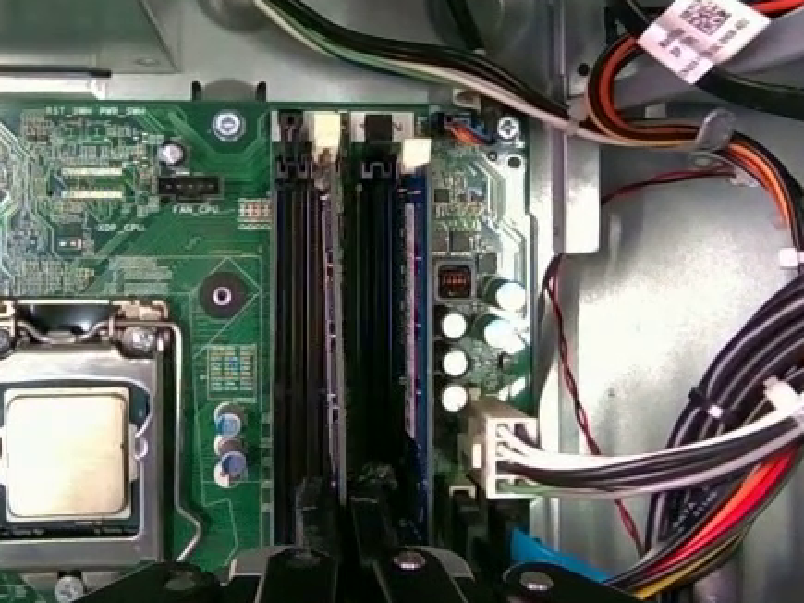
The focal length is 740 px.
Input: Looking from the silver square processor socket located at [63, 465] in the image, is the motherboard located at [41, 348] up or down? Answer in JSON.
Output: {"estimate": "up"}
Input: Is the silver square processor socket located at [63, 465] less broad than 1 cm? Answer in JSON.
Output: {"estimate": false}
